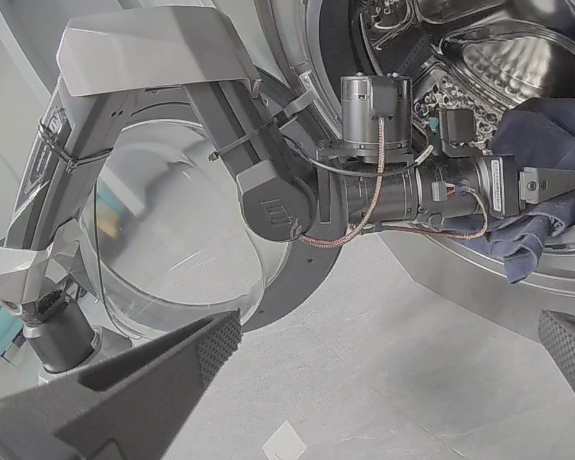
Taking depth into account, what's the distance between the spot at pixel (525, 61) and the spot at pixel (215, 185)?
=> 50.0 centimeters.
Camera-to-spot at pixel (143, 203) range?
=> 43.9 centimeters.
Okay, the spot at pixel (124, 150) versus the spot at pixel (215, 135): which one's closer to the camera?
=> The spot at pixel (215, 135).
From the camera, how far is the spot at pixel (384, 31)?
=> 47.2 centimeters.
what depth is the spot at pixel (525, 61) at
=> 35.7 centimeters.
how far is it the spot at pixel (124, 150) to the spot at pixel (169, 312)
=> 27.4 centimeters.
